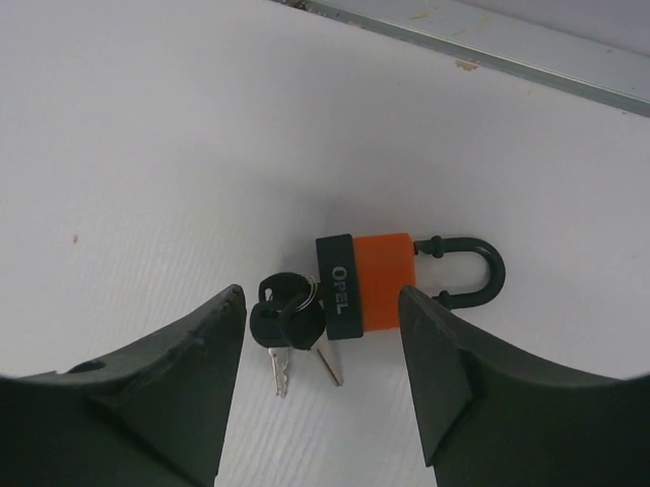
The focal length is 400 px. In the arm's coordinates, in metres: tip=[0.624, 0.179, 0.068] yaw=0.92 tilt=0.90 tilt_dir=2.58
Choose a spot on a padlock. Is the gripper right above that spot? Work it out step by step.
Padlock: at (364, 271)
Spot straight below the gripper: (327, 288)
Gap right in the image: about 0.015 m
Gap up in the image: about 0.008 m
Image right, in the arm's axes = (cos(yaw), sin(yaw)) = (cos(0.92), sin(0.92)) = (0.606, 0.796)
Image up, in the arm's axes = (-sin(yaw), cos(yaw)) = (-0.796, 0.606)
Move = gap right * image right + gap up * image up = 0.015 * (0.606, 0.796) + 0.008 * (-0.796, 0.606) = (0.003, 0.017) m
Goal = tip + move = (0.624, 0.179) + (0.003, 0.017) = (0.627, 0.196) m
Length of the move = sqrt(0.003^2 + 0.017^2) = 0.017 m
Lined up (within 0.02 m)? 0.017 < 0.02, so yes
